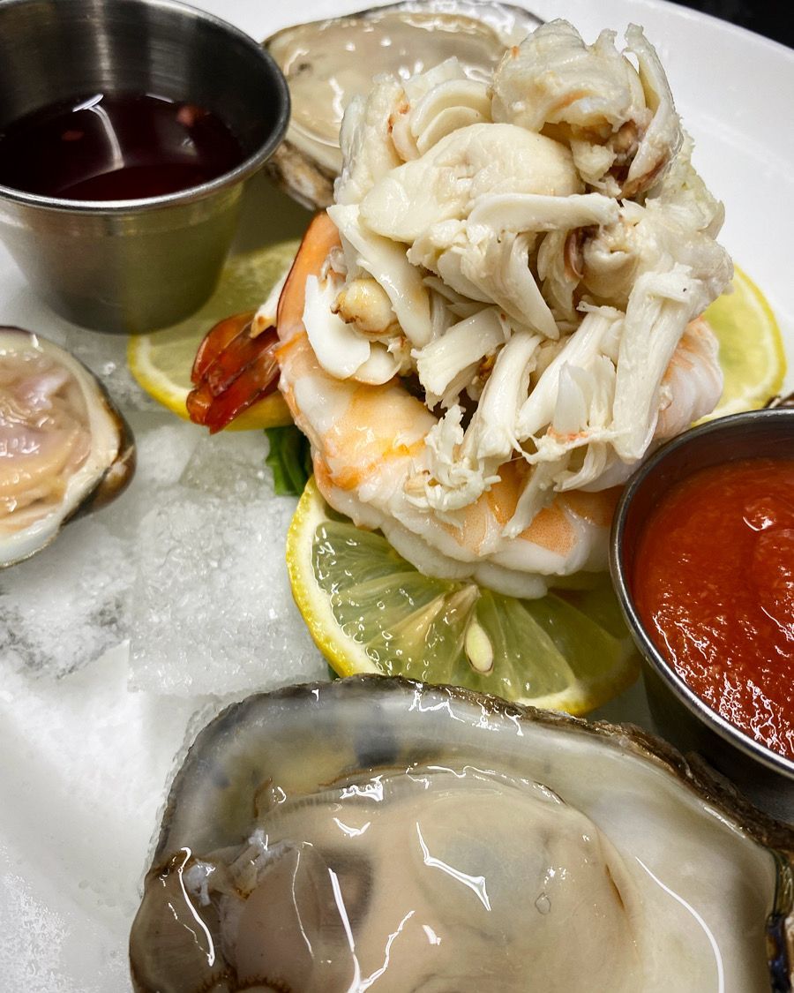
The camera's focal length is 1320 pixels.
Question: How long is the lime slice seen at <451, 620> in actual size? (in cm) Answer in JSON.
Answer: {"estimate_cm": 5.8}

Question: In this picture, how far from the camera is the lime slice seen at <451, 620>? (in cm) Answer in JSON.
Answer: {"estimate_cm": 21.0}

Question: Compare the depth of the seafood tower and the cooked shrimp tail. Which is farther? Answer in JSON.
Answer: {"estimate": "cooked shrimp tail"}

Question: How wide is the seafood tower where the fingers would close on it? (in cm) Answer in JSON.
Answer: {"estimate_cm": 8.7}

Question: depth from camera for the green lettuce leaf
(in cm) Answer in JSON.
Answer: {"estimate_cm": 24.1}

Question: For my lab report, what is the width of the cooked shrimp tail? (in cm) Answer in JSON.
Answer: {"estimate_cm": 1.5}

